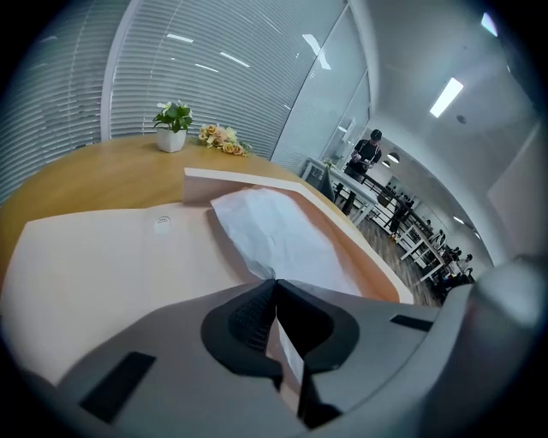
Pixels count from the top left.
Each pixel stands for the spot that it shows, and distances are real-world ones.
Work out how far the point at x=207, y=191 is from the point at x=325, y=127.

172.9 centimetres

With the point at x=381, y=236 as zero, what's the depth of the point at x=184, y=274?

-227.3 centimetres

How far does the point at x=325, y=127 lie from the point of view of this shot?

130.9 centimetres

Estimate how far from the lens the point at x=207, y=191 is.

16.3 centimetres

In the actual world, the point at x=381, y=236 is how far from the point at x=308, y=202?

323.5 centimetres

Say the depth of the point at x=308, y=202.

21.3 centimetres

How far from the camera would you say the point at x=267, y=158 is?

105.5 centimetres

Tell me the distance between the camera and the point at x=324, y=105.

102.3 centimetres

